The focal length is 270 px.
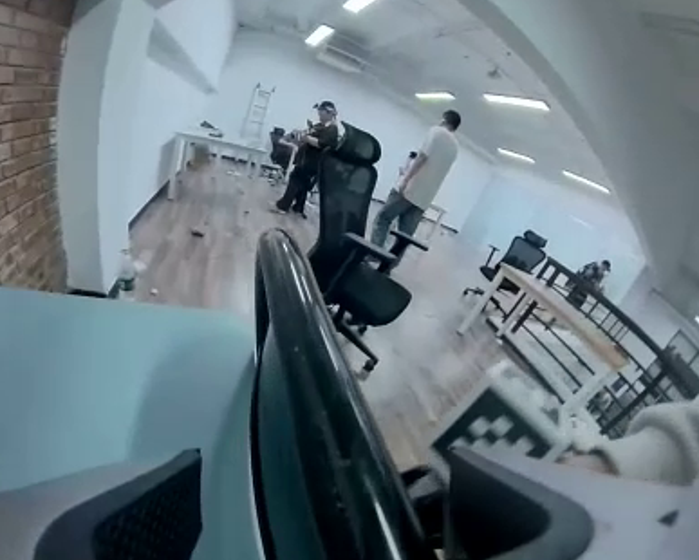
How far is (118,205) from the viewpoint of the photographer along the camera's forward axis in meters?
1.164

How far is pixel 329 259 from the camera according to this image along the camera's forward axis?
1.360 meters

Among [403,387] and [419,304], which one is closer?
[403,387]

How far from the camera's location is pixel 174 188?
2.837 m

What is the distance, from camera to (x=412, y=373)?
1748mm

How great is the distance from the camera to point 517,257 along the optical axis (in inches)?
142.36

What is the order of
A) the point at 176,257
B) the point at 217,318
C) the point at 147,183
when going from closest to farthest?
the point at 217,318 < the point at 176,257 < the point at 147,183

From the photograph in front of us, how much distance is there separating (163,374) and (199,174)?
5071 millimetres

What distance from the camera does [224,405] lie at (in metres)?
0.276

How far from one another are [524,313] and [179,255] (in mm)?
3453

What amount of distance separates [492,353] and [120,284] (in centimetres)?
305.6

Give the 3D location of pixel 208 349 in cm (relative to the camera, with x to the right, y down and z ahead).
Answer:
(-19.1, 9.1, 33.2)

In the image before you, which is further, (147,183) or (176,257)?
(147,183)

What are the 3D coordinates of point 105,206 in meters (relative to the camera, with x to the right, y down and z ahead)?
(-1.143, -0.390, 1.017)

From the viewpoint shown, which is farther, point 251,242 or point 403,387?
point 251,242

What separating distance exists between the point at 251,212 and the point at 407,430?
305.6 cm

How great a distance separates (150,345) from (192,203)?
3.245 metres

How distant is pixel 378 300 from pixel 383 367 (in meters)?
0.552

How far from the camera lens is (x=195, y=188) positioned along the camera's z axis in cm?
348.1

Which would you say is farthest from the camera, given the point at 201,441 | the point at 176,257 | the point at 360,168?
the point at 176,257

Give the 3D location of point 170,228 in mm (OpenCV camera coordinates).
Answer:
(-1615, -513, 2208)

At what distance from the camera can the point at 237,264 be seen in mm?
2089

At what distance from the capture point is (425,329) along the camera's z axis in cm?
235.4
